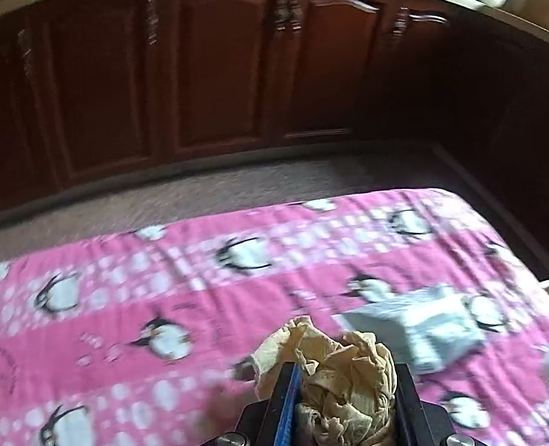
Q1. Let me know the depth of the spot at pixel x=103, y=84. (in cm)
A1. 101.1 centimetres.

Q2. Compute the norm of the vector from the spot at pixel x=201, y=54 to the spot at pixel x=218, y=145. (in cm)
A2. 36.2 centimetres.

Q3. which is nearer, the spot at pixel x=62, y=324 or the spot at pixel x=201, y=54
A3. The spot at pixel x=62, y=324.

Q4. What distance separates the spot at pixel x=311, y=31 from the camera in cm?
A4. 112.6 centimetres.

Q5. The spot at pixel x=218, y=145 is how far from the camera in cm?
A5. 132.3 centimetres.

